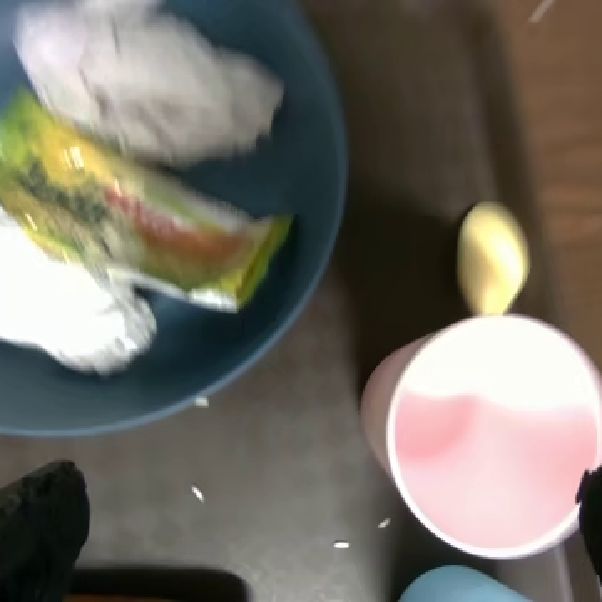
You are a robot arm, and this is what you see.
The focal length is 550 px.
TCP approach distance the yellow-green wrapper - 15 cm
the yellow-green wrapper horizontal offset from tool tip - left 9 cm
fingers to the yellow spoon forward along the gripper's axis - 18 cm
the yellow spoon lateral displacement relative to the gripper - right 8 cm
